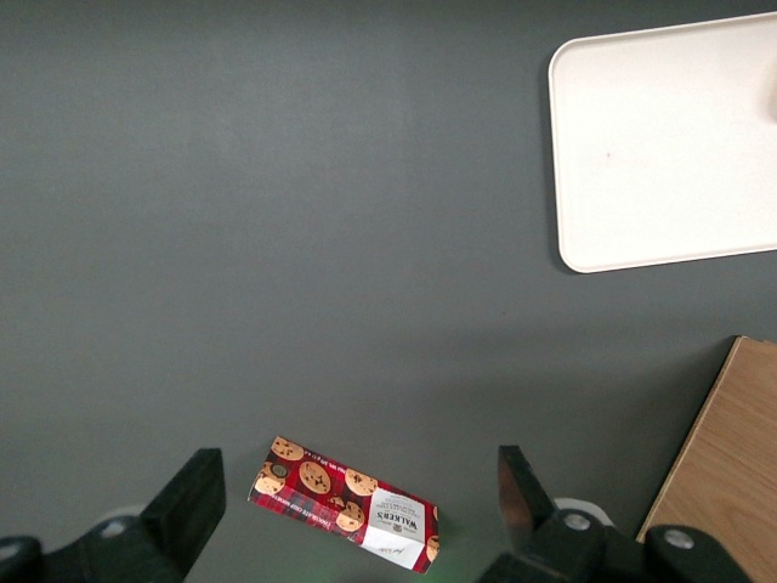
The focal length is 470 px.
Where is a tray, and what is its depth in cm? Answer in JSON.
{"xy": [664, 112], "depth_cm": 54.7}
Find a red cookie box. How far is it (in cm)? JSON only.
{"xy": [300, 485], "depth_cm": 56.1}
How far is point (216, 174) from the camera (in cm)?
56.3
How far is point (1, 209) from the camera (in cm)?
57.1
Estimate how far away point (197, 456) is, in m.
0.139
